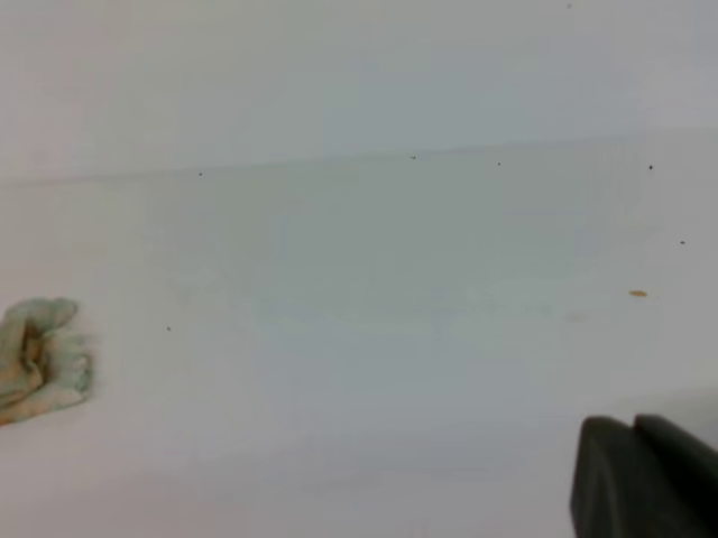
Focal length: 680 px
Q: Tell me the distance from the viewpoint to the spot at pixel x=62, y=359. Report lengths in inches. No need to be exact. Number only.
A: 14
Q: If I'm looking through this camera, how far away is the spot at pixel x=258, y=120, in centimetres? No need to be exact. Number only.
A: 51
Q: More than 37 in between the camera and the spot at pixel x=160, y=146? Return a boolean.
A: False
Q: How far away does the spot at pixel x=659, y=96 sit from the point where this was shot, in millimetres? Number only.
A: 501
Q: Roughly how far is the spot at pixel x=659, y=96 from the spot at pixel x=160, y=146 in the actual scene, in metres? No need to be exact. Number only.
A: 0.37
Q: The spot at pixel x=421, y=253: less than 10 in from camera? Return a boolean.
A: False
